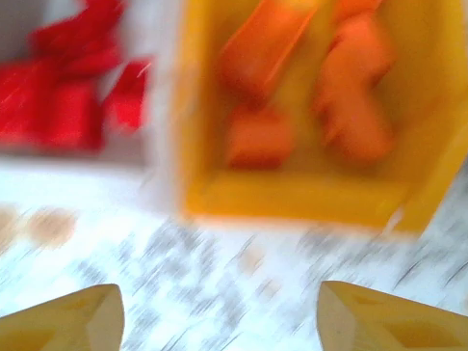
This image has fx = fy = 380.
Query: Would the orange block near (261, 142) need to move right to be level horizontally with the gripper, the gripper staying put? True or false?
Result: False.
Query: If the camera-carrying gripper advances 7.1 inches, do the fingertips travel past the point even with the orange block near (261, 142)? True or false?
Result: True.
